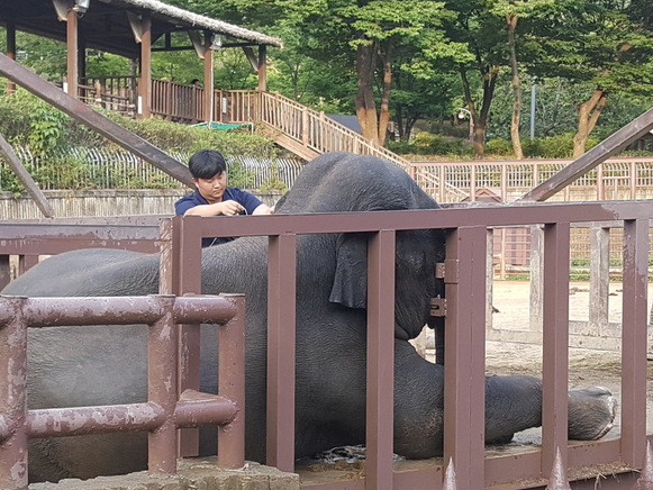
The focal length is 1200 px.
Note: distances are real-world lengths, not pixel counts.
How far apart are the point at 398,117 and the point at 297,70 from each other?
163 inches

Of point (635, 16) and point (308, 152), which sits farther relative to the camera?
point (635, 16)

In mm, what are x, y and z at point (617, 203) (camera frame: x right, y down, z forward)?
(1258, -179, 5294)

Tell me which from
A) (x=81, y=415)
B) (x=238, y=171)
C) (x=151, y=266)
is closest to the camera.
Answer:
(x=81, y=415)

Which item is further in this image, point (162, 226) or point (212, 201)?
point (212, 201)

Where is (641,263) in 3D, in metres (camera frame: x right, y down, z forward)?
(1.38, 0.08, 5.38)

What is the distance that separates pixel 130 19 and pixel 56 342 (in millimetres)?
23287

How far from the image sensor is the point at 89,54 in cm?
4065

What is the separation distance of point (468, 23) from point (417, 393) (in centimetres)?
3309

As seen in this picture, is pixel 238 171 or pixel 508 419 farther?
pixel 238 171

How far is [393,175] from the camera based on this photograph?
5005 millimetres

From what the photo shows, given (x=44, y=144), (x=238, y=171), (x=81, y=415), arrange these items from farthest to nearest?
(x=238, y=171) → (x=44, y=144) → (x=81, y=415)

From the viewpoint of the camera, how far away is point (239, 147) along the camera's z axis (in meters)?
28.4

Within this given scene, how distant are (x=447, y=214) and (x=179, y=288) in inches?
47.4

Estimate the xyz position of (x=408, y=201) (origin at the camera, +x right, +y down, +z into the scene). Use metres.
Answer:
(0.34, -0.18, 5.00)

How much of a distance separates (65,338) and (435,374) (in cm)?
153

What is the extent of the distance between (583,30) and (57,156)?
68.4 feet

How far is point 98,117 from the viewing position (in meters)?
5.77

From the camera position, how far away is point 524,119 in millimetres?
48353

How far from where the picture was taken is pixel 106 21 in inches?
1195

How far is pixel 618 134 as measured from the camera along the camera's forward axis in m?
6.87

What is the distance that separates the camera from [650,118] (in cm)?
692

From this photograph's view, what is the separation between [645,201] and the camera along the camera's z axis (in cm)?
542
